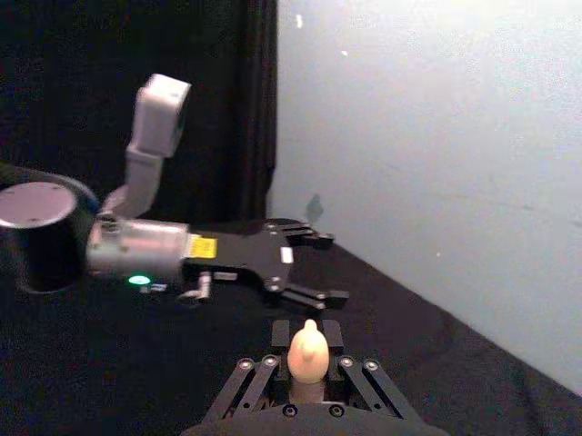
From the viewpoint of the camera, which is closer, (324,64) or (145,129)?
(145,129)

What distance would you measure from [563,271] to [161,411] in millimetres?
436

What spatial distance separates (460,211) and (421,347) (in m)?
0.19

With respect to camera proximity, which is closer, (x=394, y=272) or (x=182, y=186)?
(x=394, y=272)

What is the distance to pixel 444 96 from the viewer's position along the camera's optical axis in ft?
1.64

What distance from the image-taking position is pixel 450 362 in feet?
1.34

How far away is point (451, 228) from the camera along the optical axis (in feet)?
1.67

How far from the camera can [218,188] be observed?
99.6 centimetres

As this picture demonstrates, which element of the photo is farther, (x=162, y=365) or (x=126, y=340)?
(x=126, y=340)

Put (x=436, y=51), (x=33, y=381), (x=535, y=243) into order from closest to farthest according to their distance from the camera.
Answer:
(x=33, y=381)
(x=535, y=243)
(x=436, y=51)

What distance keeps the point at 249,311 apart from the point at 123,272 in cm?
21.2

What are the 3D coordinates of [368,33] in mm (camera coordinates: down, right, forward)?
(-322, 138, 618)

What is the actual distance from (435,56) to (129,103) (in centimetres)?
67.0

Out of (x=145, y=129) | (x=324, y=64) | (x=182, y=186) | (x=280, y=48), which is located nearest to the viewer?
(x=145, y=129)

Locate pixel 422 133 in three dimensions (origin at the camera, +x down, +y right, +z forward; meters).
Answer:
(-0.128, 0.202, 0.540)

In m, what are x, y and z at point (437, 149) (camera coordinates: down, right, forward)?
(-0.100, 0.216, 0.518)

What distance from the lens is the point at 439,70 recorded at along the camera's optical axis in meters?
0.50

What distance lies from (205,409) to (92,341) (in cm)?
16.2

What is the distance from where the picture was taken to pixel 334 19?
2.284 feet

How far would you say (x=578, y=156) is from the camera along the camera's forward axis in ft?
1.21

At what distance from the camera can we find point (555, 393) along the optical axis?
0.37 meters

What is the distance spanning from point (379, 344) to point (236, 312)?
18.6 cm

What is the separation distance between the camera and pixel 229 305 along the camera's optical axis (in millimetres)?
486
